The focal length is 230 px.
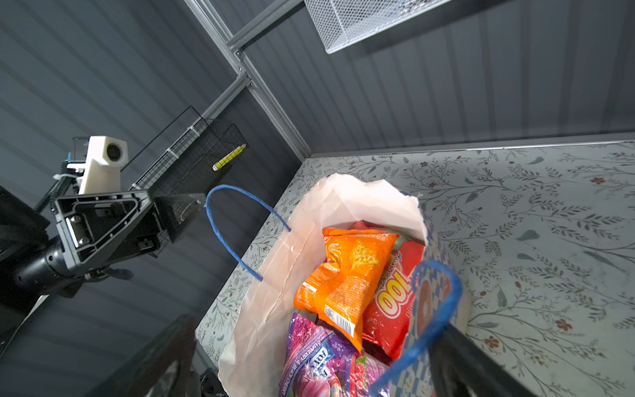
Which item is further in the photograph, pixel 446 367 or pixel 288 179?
pixel 288 179

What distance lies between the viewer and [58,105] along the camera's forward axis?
1.628 feet

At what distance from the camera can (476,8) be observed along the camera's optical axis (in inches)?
16.36

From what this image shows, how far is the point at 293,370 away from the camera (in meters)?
0.285

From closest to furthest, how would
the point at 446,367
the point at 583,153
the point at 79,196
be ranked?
the point at 446,367, the point at 79,196, the point at 583,153

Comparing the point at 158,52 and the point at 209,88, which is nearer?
the point at 158,52

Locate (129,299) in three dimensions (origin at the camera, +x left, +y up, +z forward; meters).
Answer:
(0.519, -0.260, 0.634)

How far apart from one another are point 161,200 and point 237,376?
0.233 m

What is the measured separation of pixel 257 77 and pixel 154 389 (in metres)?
0.882

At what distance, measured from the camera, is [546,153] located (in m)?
0.483

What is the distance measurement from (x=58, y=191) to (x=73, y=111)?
0.417 m

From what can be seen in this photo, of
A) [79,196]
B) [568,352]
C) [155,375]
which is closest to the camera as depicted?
[155,375]

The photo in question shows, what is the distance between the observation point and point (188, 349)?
0.281 ft

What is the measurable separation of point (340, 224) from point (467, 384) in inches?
11.34

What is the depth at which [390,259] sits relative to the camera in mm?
301

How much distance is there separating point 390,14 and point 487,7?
0.183 m

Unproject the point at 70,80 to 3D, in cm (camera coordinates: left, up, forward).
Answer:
(56.0, 25.0, 50.7)

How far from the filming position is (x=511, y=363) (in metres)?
0.341

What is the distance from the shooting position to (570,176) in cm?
43.9

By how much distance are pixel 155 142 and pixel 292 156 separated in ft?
1.635

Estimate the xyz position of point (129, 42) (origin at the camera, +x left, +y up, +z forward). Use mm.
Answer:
(480, 373, 575)

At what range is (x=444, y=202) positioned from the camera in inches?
21.19

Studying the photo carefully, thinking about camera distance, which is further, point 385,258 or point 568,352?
point 568,352
